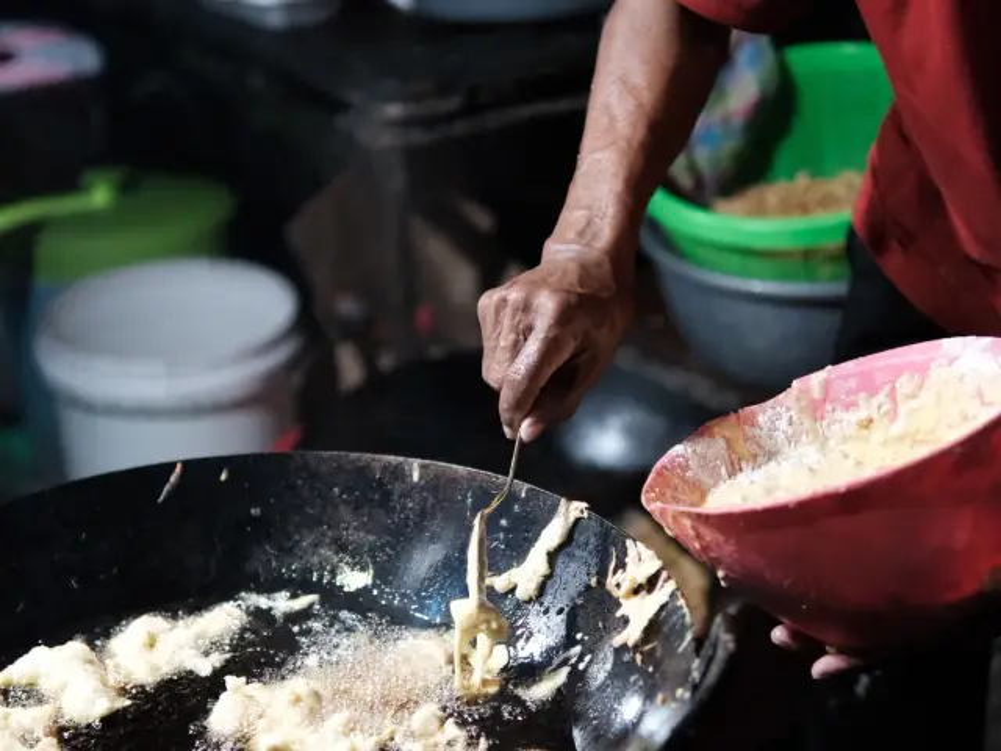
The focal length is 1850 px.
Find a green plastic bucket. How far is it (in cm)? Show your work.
Pixel: (807, 146)
Edges: (729, 274), (873, 49)
Apparent size = √((873 - 729)² + (274 - 49)²) = 267 px
True size ≈ 28.3 cm
Distance from the camera = focal length × true size / apparent size = 1850 × 28.3 / 267 = 196.1 cm
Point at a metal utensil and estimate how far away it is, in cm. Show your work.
Pixel: (477, 604)
Edges: (465, 692), (518, 432)
Apparent size = √((518 - 465)² + (692 - 432)²) = 265 px
True size ≈ 19.0 cm
Distance from the camera = focal length × true size / apparent size = 1850 × 19.0 / 265 = 132.6 cm
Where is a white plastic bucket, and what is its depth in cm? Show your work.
Pixel: (169, 362)
Edges: (50, 387), (297, 337)
Apparent size = √((297 - 50)² + (387 - 337)²) = 252 px
True size ≈ 26.0 cm
Distance from the camera = focal length × true size / apparent size = 1850 × 26.0 / 252 = 190.9 cm
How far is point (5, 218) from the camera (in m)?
2.00
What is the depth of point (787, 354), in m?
1.81
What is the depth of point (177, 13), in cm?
216.3
